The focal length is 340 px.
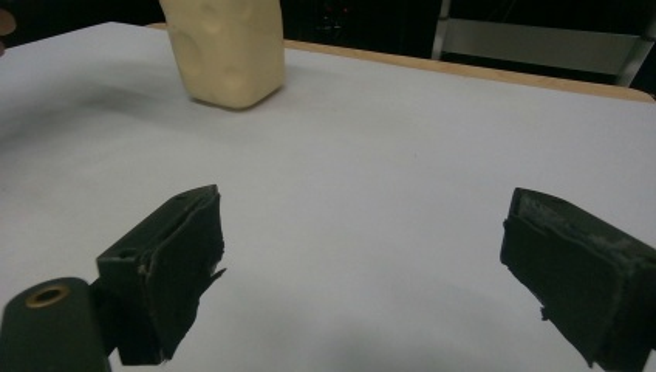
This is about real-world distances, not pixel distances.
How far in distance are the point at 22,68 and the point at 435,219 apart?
0.52 meters

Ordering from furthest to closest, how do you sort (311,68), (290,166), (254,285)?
(311,68)
(290,166)
(254,285)

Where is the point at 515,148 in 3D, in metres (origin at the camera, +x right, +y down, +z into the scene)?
(0.147, -0.029, 0.261)

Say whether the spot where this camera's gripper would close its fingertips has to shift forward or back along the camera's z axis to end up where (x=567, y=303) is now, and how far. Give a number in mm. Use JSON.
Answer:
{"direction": "back", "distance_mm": 40}

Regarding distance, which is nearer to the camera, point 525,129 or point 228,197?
point 228,197

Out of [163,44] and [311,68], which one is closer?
[311,68]

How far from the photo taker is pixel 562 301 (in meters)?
0.07

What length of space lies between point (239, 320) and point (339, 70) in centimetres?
31.7

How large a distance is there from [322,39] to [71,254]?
1721 millimetres

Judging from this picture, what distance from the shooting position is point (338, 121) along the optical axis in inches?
11.77

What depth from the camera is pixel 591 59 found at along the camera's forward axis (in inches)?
52.44

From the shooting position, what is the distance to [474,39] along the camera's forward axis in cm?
150.5

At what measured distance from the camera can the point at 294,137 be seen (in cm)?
27.9

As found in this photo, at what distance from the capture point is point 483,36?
1477 mm

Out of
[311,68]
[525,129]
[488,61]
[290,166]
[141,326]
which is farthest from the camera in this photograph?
[488,61]

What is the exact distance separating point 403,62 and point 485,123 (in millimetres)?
218

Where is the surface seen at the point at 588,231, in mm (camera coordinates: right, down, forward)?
(53, 9, 67)

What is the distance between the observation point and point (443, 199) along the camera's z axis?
8.58 inches

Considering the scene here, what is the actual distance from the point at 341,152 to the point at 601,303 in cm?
20.8

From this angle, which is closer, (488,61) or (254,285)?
(254,285)

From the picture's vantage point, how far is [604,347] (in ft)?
0.21

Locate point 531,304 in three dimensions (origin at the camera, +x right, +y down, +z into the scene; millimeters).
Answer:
(97, 57, 159)

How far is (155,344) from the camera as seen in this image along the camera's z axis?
0.06m

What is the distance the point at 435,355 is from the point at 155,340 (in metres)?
0.12

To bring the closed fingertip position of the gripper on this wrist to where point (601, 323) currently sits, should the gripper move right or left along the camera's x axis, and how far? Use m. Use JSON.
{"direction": "right", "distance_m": 0.043}

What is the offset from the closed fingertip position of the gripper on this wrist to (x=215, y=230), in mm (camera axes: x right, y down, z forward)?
(-37, 5, -26)

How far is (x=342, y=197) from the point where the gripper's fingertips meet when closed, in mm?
108
